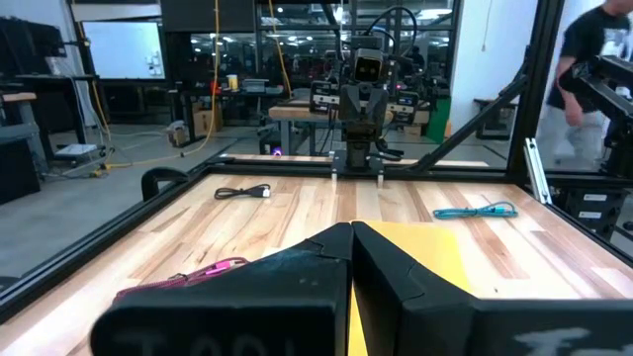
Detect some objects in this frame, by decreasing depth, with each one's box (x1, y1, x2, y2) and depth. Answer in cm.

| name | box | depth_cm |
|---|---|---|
| cardboard box | [193, 107, 223, 136] | 505.2 |
| white display screen | [83, 22, 165, 79] | 465.3 |
| cardboard box | [168, 128, 186, 147] | 462.8 |
| yellow cup | [226, 74, 239, 92] | 444.9 |
| black cable | [215, 184, 271, 200] | 65.3 |
| teal cable | [433, 202, 518, 220] | 57.7 |

